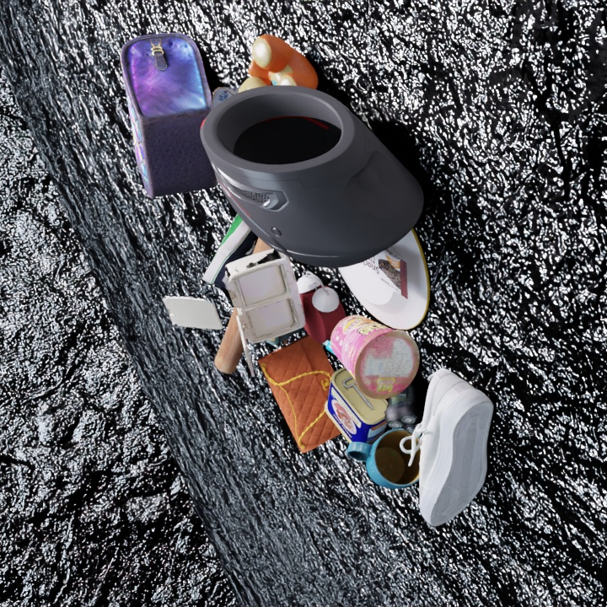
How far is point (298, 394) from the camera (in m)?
1.277
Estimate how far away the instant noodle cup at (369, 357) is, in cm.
106.0
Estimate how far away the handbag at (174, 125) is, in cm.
126.1
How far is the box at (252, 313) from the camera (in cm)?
110.9
